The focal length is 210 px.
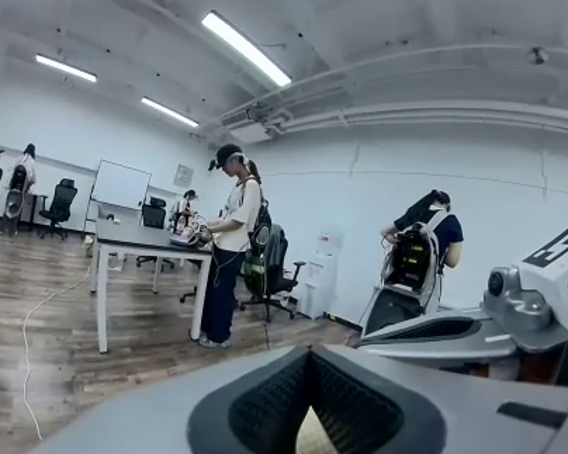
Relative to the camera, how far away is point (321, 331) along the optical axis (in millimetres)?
2181

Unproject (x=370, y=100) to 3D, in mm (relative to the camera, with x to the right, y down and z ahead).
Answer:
(1239, -1910, 2768)

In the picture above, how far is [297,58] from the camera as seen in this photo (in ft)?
8.564

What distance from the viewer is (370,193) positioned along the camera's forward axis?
8.592 feet

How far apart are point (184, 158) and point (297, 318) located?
469.0 centimetres

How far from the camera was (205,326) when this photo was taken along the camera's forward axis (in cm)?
154.9

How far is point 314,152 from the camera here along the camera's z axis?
3.383 meters

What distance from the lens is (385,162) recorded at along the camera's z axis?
2.572m

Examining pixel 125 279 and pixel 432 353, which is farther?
pixel 125 279

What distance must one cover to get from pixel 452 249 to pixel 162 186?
5.521 meters

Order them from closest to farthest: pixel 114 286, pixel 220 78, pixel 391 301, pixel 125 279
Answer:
1. pixel 391 301
2. pixel 114 286
3. pixel 125 279
4. pixel 220 78

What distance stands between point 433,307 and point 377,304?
0.368m

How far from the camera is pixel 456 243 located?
1.020 m

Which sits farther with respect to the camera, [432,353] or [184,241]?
[184,241]

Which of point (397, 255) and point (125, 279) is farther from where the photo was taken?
point (125, 279)

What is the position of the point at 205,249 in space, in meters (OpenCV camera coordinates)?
(-0.588, 0.164, 1.558)

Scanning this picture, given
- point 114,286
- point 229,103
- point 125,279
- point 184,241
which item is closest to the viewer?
point 184,241

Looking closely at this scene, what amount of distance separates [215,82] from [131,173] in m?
2.638

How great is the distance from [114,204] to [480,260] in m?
6.178

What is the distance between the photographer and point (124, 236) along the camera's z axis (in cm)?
123.7

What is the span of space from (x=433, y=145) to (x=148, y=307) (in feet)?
12.067

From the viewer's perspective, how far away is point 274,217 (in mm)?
3612

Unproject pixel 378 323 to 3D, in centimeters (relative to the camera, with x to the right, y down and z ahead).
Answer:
(59.4, 61.3, 117.4)
